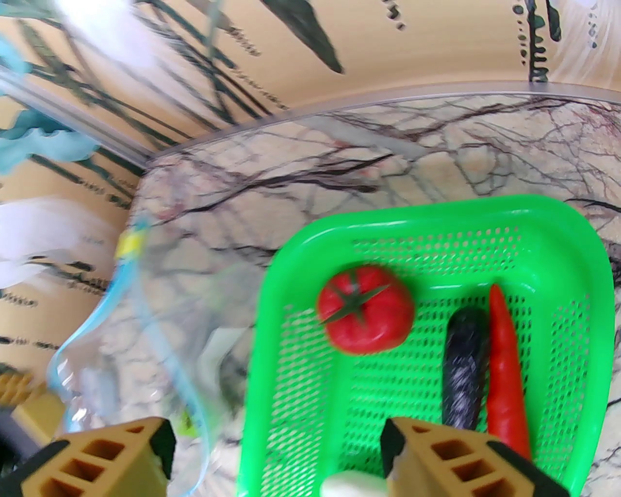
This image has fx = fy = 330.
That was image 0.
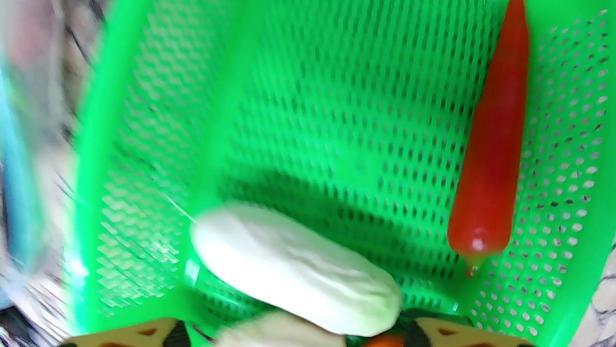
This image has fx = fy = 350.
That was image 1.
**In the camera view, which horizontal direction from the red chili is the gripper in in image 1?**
left

